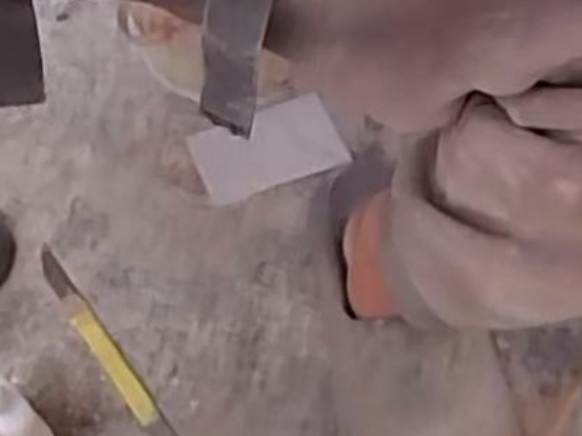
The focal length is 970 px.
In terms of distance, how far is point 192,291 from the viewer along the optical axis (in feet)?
2.343

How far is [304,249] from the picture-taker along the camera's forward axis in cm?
72.9

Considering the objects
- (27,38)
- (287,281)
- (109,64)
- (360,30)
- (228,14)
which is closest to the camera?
(360,30)

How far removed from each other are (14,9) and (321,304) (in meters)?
0.316

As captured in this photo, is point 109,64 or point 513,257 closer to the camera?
point 513,257

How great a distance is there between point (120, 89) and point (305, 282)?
23.1 centimetres

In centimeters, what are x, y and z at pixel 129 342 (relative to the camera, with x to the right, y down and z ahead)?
(-11.5, 8.8, 69.3)

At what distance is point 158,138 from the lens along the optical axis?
776 millimetres

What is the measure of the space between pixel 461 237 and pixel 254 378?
26.5 cm

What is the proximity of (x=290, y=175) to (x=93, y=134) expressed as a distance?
16.2cm

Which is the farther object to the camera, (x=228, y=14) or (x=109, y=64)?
(x=109, y=64)

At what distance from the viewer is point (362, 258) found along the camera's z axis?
632 mm

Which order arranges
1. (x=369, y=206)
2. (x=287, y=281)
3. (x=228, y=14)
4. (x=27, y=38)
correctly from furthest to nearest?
(x=287, y=281) → (x=369, y=206) → (x=27, y=38) → (x=228, y=14)

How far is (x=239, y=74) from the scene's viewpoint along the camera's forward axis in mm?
468

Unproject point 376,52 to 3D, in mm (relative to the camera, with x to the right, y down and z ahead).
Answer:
(34, -66, 390)

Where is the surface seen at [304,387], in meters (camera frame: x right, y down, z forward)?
(0.009, 0.116, 0.684)

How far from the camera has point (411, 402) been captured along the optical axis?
0.605 metres

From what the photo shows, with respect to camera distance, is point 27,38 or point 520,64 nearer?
point 520,64

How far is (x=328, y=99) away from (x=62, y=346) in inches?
11.44

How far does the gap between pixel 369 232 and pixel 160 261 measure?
17.8cm

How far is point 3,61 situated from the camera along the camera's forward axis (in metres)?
0.515

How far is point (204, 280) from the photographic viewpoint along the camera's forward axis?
0.718 metres

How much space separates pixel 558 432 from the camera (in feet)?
2.187
